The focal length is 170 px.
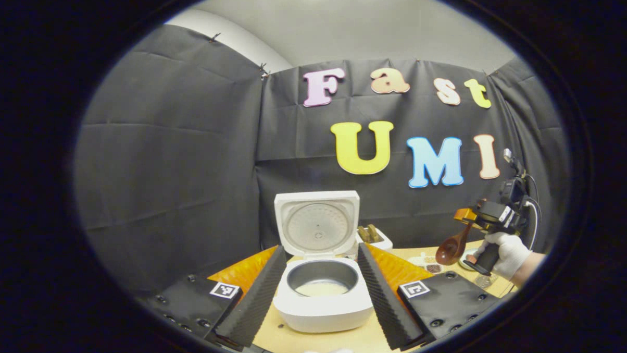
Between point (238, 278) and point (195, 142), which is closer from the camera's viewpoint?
point (238, 278)

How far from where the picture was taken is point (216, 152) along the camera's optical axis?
80.7 cm

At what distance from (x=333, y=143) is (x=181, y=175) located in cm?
85.0

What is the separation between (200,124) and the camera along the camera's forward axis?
68.7 centimetres

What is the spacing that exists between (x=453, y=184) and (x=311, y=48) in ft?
9.637

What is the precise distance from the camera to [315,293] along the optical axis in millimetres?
423

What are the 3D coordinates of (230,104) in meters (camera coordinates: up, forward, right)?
(0.513, 0.871, -0.534)

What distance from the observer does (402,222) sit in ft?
2.737

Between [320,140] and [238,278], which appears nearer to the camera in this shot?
[238,278]

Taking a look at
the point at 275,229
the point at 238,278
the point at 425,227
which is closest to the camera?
the point at 238,278

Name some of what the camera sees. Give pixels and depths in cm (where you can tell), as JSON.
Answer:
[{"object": "dark wooden spoon", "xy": [450, 249]}, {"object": "white toaster", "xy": [372, 238], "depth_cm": 64.0}, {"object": "white rice cooker", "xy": [323, 308]}]

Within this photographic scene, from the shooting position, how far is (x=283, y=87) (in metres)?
1.098

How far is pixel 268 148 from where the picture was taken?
3.570ft

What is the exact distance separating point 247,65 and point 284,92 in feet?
1.398

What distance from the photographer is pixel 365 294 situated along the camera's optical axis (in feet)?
0.987

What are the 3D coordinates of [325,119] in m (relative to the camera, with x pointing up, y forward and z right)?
(0.403, 0.983, 0.074)

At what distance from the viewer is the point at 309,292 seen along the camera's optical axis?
43.2 centimetres

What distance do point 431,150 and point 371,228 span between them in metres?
0.614
